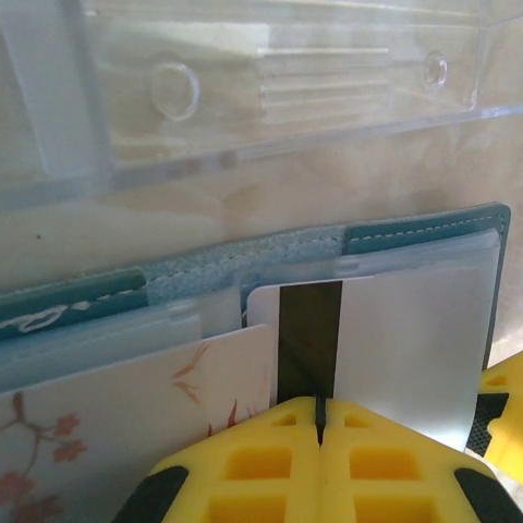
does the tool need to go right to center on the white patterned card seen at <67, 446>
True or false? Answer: false
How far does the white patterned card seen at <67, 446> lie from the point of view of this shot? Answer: 6.4 cm
